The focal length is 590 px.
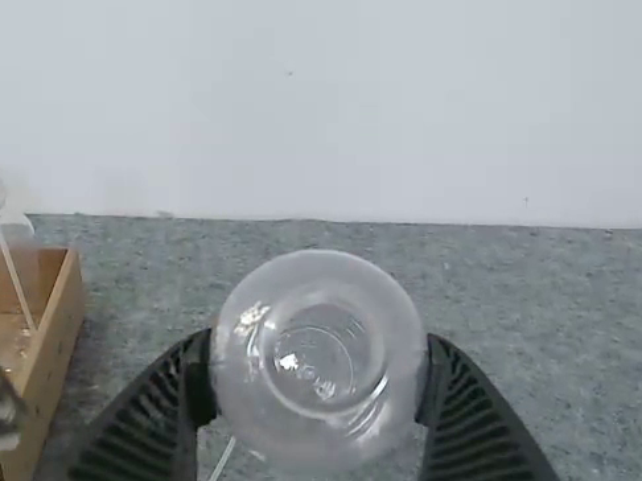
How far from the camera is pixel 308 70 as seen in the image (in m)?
0.475

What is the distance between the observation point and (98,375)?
377 mm

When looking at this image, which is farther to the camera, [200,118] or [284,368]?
[200,118]

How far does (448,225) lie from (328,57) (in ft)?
0.656

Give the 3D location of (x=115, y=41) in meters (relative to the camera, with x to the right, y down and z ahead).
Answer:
(-0.155, -0.151, 0.452)

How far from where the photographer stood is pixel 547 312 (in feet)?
1.568

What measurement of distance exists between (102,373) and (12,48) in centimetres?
25.6

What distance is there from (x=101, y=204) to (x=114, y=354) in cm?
18.2

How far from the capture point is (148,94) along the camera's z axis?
47.7cm

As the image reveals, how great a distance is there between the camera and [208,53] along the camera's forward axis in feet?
1.517

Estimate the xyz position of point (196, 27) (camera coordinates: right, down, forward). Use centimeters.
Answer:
(-9.4, -16.2, 45.0)

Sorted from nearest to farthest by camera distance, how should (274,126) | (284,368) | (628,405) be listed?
1. (284,368)
2. (628,405)
3. (274,126)

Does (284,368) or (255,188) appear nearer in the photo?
(284,368)

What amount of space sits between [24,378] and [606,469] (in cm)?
33.5

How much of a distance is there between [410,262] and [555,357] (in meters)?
0.138

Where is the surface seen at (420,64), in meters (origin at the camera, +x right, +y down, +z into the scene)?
(0.081, -0.143, 0.478)

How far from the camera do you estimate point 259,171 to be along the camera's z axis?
0.524m

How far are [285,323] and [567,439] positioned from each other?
1.065 feet

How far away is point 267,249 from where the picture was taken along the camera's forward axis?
20.08 inches

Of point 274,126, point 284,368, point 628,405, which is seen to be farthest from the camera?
point 274,126

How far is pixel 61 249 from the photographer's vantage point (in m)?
0.397

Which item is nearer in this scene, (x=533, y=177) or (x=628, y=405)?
(x=628, y=405)

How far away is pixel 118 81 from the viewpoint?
1.539 feet
